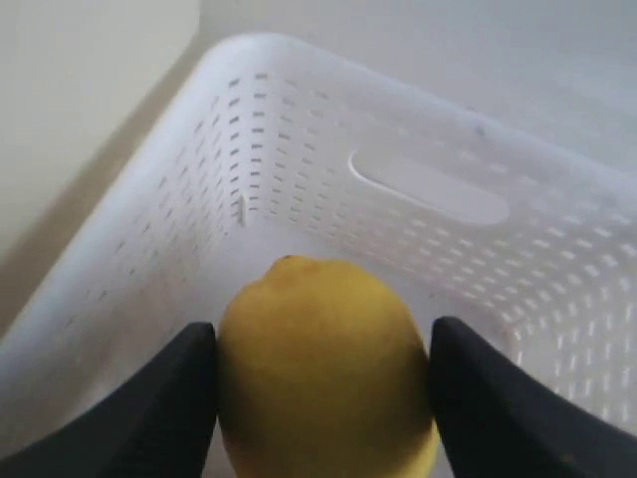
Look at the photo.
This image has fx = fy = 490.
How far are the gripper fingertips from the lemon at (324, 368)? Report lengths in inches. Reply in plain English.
0.7 inches away.
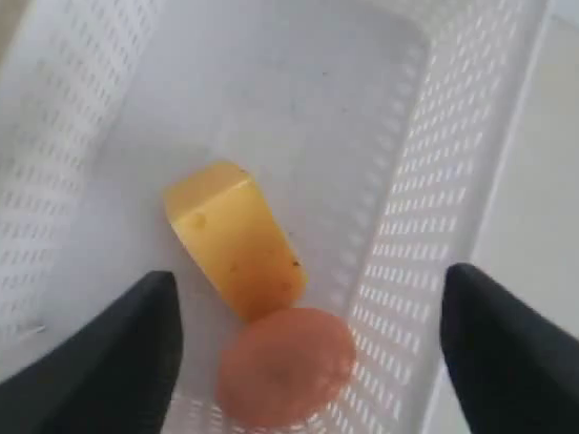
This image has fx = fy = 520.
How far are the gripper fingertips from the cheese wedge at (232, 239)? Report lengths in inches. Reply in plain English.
3.1 inches away.
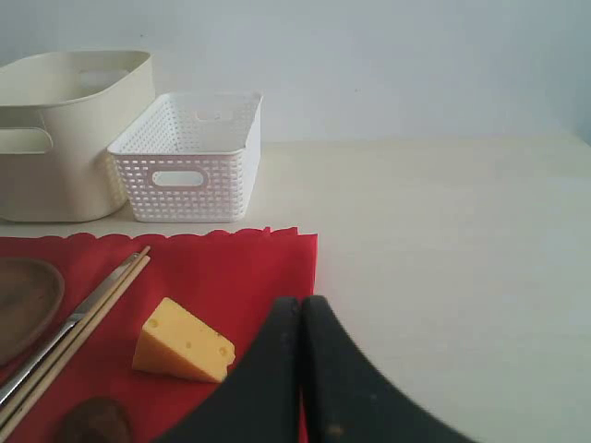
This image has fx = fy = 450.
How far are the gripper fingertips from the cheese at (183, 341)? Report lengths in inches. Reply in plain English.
9.1 inches away.
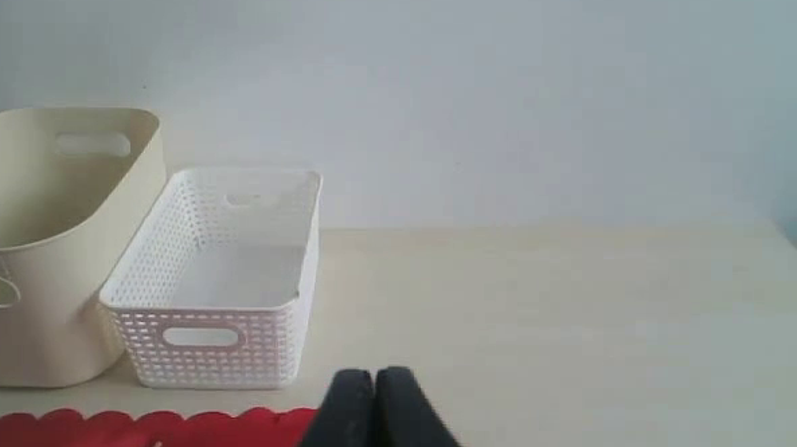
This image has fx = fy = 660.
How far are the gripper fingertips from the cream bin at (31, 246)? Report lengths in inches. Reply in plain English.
15.6 inches away.
